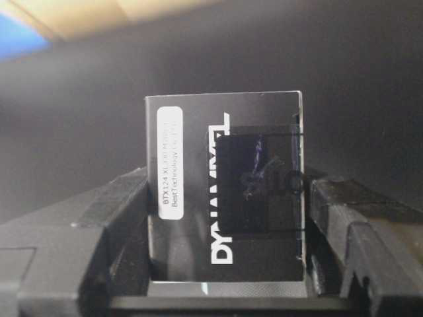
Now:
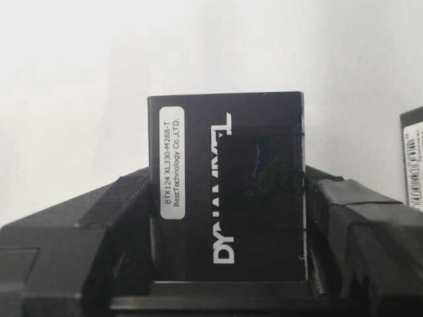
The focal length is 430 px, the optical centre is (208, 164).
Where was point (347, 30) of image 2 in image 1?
out of view
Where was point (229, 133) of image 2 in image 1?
moved
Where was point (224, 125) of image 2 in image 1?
moved
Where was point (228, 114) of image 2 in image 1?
moved
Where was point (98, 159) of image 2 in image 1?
out of view
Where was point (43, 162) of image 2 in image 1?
out of view
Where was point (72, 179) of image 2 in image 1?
out of view
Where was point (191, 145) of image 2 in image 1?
moved
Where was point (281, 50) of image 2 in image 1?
out of view
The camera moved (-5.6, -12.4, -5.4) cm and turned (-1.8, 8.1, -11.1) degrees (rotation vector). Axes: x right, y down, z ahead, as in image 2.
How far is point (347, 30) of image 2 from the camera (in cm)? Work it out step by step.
In image 1: out of view, so can't triangulate
Estimated depth ≈ 19.5 cm
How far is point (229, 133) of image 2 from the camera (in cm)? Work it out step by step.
In image 1: it moved, so can't triangulate
Estimated depth ≈ 13.7 cm
